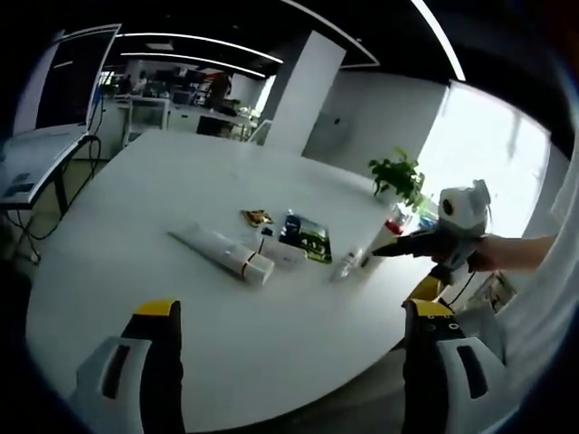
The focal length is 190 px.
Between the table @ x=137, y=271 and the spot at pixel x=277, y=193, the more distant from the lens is the spot at pixel x=277, y=193.
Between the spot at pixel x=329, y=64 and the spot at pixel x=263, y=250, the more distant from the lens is the spot at pixel x=329, y=64.
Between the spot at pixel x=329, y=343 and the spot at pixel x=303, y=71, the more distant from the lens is the spot at pixel x=303, y=71.
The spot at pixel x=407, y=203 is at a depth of one hundred two centimetres.
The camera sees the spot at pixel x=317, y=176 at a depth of ninety-eight centimetres.
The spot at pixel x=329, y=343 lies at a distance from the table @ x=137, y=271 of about twenty-nine centimetres.
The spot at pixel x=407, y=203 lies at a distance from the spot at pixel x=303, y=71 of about two hundred fifty-five centimetres.
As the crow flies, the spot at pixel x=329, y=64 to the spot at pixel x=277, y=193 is three hundred five centimetres.
